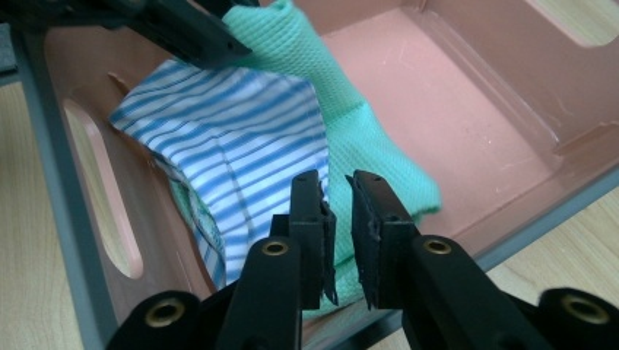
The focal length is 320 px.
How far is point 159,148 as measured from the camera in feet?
0.52

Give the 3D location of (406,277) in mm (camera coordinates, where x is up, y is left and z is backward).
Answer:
(-23, -22, -71)

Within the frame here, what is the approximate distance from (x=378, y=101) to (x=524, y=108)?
103mm

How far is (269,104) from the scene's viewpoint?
157 millimetres

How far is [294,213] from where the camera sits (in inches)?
3.08

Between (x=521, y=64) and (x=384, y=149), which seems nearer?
(x=384, y=149)

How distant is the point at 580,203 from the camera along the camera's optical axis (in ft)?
0.34

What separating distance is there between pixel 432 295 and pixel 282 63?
0.387 ft

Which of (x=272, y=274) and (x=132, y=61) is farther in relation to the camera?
(x=132, y=61)

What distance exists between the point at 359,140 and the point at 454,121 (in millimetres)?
86

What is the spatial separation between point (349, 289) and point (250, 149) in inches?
3.29

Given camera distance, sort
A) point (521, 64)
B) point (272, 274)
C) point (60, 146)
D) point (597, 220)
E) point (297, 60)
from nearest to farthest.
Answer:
point (272, 274), point (60, 146), point (297, 60), point (597, 220), point (521, 64)

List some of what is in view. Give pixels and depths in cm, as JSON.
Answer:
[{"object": "striped cloth", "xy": [234, 137], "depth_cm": 16.2}]

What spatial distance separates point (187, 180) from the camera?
0.16m

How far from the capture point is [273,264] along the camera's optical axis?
64 mm

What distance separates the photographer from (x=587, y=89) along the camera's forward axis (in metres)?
0.19

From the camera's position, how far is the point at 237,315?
0.170 feet

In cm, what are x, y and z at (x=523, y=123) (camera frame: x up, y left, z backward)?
(3.6, -14.8, -21.8)
